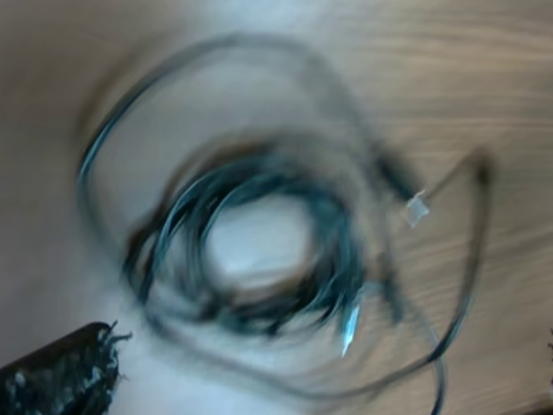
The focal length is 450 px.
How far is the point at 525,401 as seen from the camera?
0.38 m

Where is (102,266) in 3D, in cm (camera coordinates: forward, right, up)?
(25.1, -8.9, -3.0)

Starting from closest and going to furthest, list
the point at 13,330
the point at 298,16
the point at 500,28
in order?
the point at 298,16 → the point at 500,28 → the point at 13,330

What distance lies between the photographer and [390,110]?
0.803 feet

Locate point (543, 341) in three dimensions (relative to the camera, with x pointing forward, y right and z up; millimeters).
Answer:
(355, 224, -114)

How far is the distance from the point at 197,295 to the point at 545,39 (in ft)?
0.83

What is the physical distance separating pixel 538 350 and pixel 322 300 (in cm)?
21.2

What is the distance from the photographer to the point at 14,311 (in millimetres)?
252

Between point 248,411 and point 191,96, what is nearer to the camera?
point 191,96

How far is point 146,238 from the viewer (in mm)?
249

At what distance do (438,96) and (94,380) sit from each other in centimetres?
22.1

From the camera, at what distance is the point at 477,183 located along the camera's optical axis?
0.905 feet

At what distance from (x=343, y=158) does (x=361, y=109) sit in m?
0.03

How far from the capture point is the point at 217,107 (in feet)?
0.75

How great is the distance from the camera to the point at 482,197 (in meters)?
0.28

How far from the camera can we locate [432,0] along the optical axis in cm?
22.3

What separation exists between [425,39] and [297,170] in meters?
0.10

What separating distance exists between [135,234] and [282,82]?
109 millimetres

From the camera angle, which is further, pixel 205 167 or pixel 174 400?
pixel 174 400

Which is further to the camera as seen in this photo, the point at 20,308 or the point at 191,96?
the point at 20,308

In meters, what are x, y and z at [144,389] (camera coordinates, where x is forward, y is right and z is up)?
(0.290, -0.078, -0.109)

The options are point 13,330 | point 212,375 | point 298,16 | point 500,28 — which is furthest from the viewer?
point 212,375

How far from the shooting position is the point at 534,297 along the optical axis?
1.083 feet
